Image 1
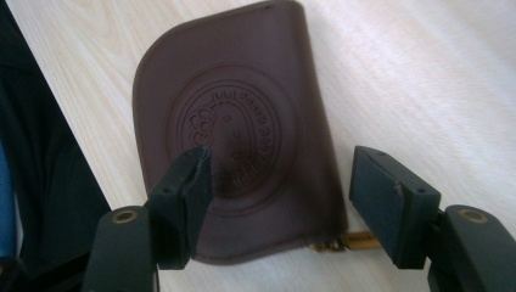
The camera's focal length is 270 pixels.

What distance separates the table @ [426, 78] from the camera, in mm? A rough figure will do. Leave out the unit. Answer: 111
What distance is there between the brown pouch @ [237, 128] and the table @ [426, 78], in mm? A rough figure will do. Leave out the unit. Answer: 84
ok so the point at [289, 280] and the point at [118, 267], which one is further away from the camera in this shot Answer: point at [289, 280]
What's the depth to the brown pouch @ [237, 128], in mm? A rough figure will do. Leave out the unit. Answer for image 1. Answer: 123
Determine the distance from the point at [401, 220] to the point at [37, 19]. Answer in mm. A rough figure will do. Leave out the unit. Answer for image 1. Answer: 257
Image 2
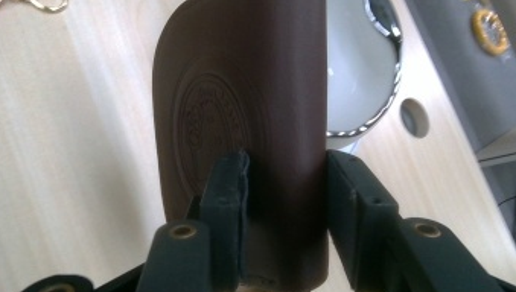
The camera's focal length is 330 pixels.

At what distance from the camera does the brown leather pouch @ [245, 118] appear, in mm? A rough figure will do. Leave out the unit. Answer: 99
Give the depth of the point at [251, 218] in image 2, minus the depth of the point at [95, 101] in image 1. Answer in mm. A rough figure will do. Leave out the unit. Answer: -70
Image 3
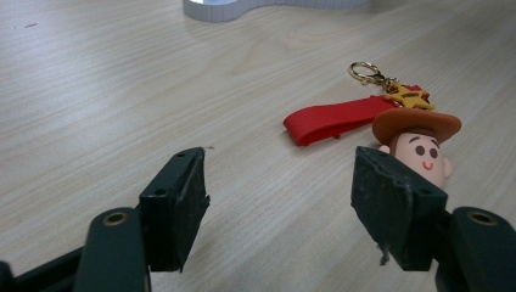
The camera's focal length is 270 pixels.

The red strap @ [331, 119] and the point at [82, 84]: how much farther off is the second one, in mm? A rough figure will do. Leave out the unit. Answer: 26
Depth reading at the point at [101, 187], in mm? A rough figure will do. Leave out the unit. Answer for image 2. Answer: 217
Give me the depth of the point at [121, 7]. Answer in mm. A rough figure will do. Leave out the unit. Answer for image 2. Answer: 255
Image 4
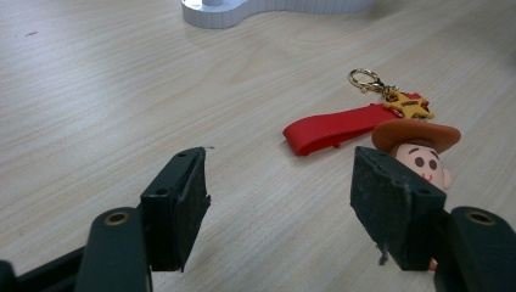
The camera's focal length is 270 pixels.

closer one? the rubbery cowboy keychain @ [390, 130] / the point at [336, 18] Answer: rubbery cowboy keychain @ [390, 130]
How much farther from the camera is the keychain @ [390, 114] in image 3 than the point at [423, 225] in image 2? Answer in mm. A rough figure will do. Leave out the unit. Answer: 63
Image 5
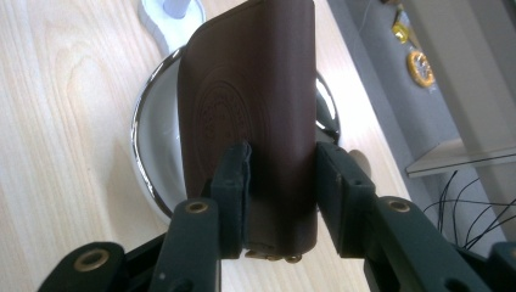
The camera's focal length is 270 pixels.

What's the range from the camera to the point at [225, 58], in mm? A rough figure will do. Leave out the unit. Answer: 110
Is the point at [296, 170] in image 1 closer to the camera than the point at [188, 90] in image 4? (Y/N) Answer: Y.
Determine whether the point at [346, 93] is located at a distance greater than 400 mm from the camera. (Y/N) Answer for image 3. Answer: N.
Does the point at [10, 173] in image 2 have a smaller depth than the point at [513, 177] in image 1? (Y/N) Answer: N.
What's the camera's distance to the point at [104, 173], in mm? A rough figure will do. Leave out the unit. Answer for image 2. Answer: 220
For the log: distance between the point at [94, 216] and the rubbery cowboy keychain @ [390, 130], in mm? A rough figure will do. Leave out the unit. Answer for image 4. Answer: 151
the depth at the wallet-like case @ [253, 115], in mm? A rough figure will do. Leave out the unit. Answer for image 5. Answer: 97
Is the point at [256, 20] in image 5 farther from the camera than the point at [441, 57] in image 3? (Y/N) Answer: N.
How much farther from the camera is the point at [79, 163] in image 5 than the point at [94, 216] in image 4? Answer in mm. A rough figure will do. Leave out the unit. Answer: 61
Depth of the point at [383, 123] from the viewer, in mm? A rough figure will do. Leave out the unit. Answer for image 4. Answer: 135
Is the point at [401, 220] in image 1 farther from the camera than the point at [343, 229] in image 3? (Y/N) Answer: N.
